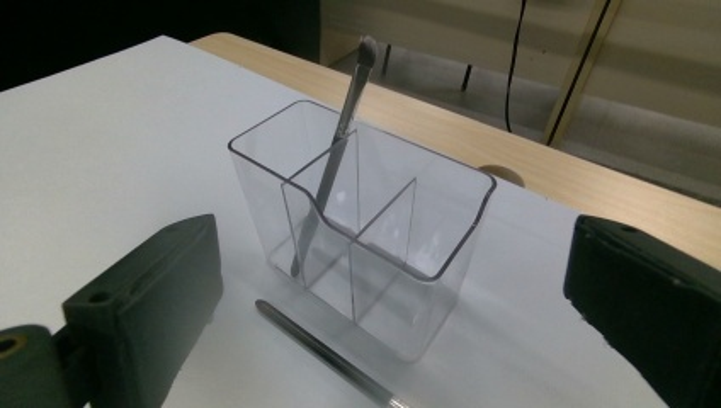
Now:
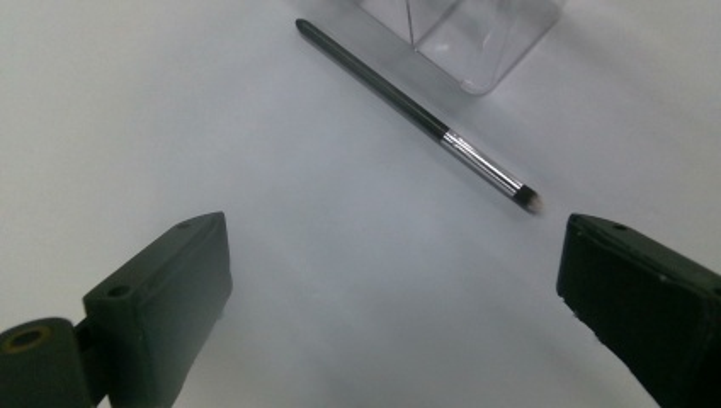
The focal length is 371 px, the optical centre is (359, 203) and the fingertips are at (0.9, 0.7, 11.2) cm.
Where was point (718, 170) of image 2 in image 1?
out of view
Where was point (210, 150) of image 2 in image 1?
out of view
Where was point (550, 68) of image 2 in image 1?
[460, 338]
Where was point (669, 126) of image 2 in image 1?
[555, 381]
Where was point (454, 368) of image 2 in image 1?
out of view
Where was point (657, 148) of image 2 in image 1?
[555, 401]
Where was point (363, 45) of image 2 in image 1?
[312, 321]
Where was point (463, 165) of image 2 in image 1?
out of view
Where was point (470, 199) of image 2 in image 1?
out of view
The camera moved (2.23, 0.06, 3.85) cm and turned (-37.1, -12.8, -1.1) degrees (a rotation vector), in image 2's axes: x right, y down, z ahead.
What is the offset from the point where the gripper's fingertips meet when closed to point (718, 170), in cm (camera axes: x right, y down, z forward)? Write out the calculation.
Match in image 1: out of view, so can't triangulate
Depth by eye ≈ 14.9 cm
Right of the camera = (x - centre x) · depth / focal length = (718 - 359) · 14.9 / 371 = 14.4 cm
Down from the camera = (y - centre y) · depth / focal length = (170 - 203) · 14.9 / 371 = -1.3 cm
From the fingertips = (right, down, depth) - fingertips = (14.4, -1.3, 14.9) - (0.9, 0.7, 11.2) = (13.5, -2.0, 3.7) cm
Is that point where the fingertips would close? no
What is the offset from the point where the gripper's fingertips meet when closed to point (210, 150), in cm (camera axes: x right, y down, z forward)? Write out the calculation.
Match in image 1: out of view, so can't triangulate
Depth by eye ≈ 20.0 cm
Right of the camera = (x - centre x) · depth / focal length = (210 - 359) · 20.0 / 371 = -8.0 cm
Down from the camera = (y - centre y) · depth / focal length = (150 - 203) · 20.0 / 371 = -2.9 cm
From the fingertips = (right, down, depth) - fingertips = (-8.0, -2.9, 20.0) - (0.9, 0.7, 11.2) = (-8.9, -3.6, 8.8) cm
Is that point where the fingertips would close? no
